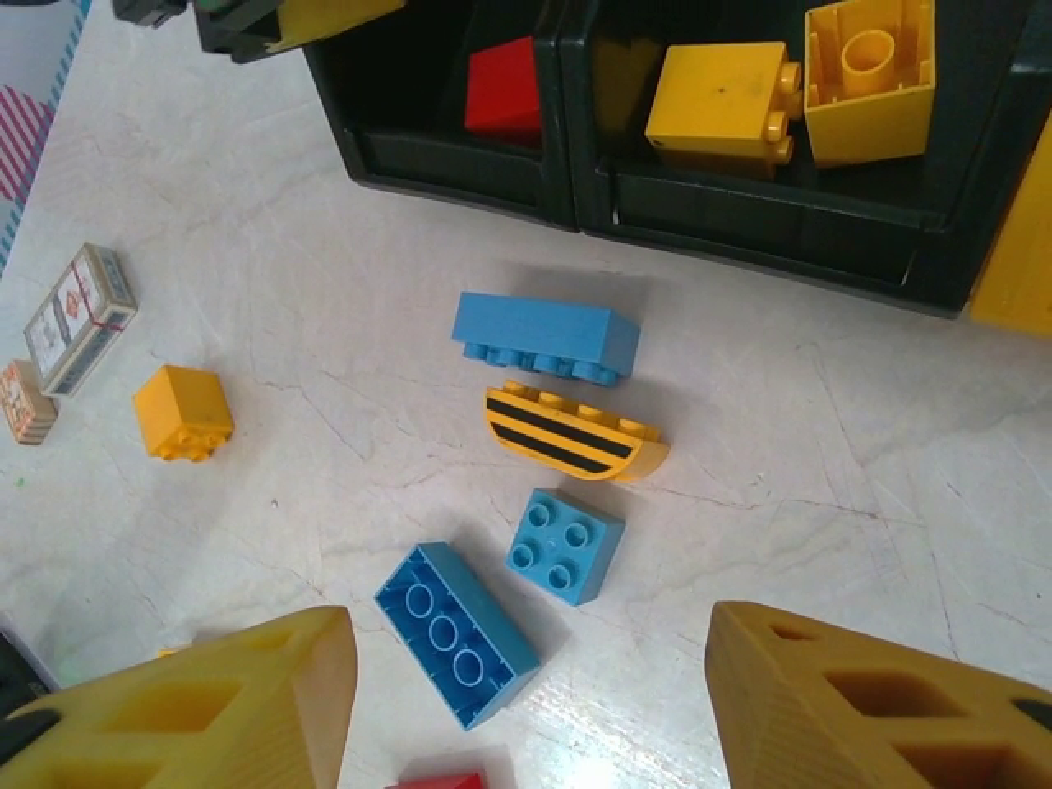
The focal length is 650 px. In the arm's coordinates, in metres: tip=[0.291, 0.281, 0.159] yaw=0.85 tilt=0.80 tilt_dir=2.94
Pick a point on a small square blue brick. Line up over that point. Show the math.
Small square blue brick: pixel (564, 546)
Spot straight below the gripper: (724, 577)
Offset right in the image ~ -0.051 m
Offset up in the image ~ 0.011 m
Image right, in the arm's axes = (cos(yaw), sin(yaw)) = (cos(0.85), sin(0.85)) = (0.660, 0.751)
Image up, in the arm's axes = (-sin(yaw), cos(yaw)) = (-0.751, 0.660)
Move = offset right * image right + offset up * image up = -0.051 * (0.660, 0.751) + 0.011 * (-0.751, 0.660) = (-0.042, -0.031) m
Target = tip + move = (0.291, 0.281) + (-0.042, -0.031) = (0.249, 0.250) m
Length of the move = sqrt((-0.042)**2 + (-0.031)**2) = 0.052 m
Lined up already (within 0.02 m)? 0.052 >= 0.02, so no
